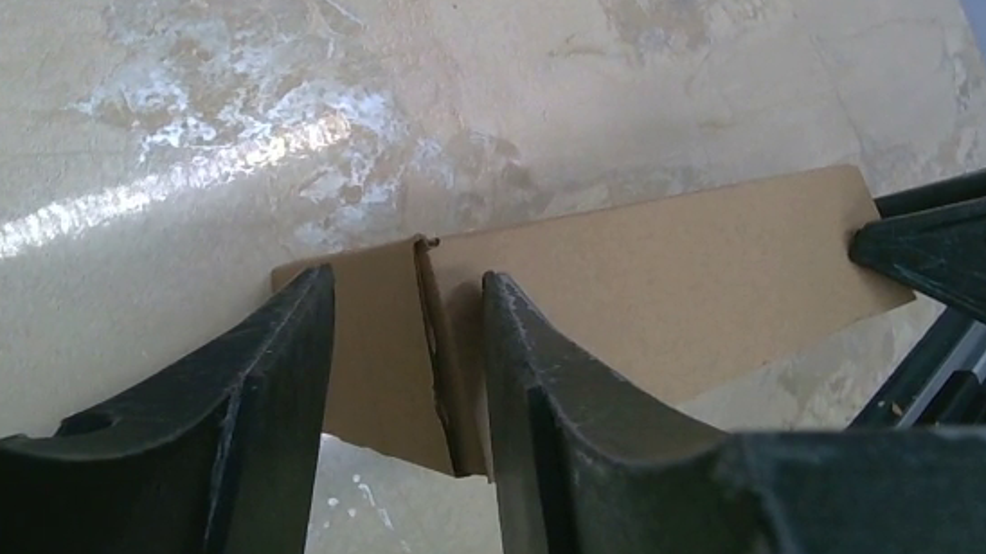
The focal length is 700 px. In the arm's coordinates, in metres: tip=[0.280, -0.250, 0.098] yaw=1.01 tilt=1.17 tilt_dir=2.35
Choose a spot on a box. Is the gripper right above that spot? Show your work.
Box: at (688, 292)
Going straight down, the gripper lands at: (405, 288)
Offset right in the picture ≈ 0.080 m
Offset up in the picture ≈ 0.003 m
Picture right, in the arm's axes = (cos(yaw), sin(yaw)) = (cos(1.01), sin(1.01)) = (0.532, 0.847)
Picture up, in the arm's axes = (-sin(yaw), cos(yaw)) = (-0.847, 0.532)
Move = offset right × picture right + offset up × picture up = 0.080 × (0.532, 0.847) + 0.003 × (-0.847, 0.532) = (0.040, 0.069) m
Goal = tip + move = (0.280, -0.250) + (0.040, 0.069) = (0.320, -0.181) m
Length of the move = √(0.040² + 0.069²) = 0.080 m
Lined up (within 0.02 m)? 0.080 ≥ 0.02, so no
